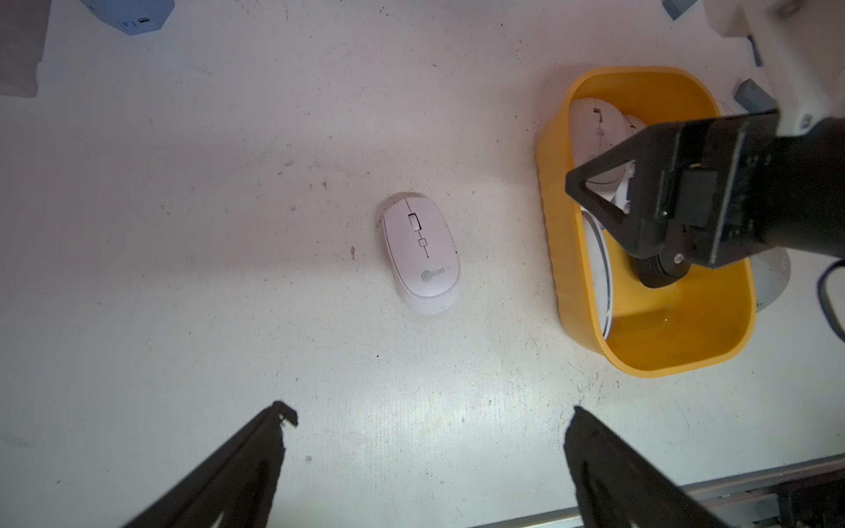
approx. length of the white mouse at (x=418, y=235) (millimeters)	99
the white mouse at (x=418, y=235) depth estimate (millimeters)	253
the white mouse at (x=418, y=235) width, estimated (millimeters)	56
